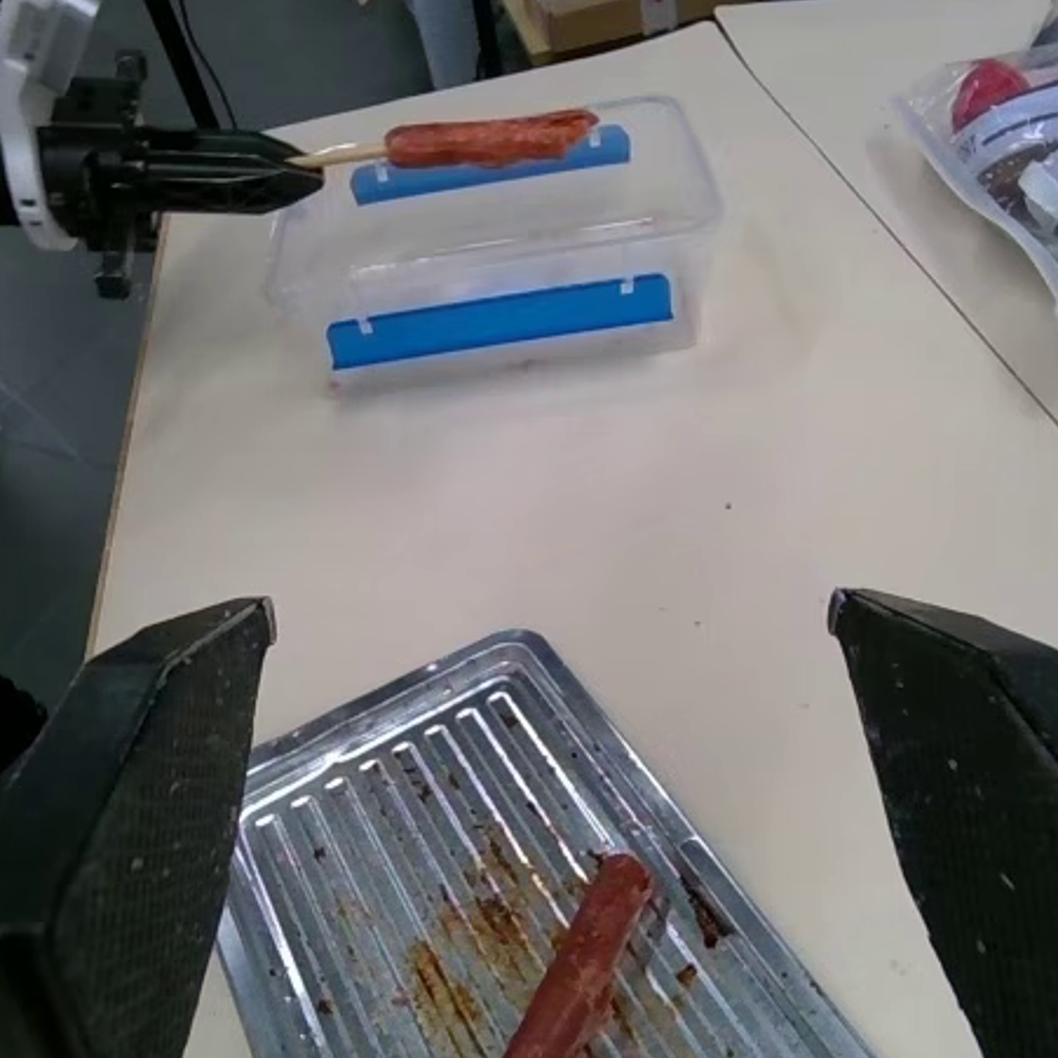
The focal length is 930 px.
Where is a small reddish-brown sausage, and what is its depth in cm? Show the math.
Pixel: (566, 1014)
Endpoints: (545, 976), (608, 1009)
Size in the image = √((608 - 545)² + (1009 - 976)²) = 71 px
Real size ≈ 1.8 cm
Depth = focal length × real size / size in the image = 930 × 1.8 / 71 = 23.6 cm
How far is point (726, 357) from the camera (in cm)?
42.4
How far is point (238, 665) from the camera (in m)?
0.089
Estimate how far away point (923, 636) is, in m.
0.085
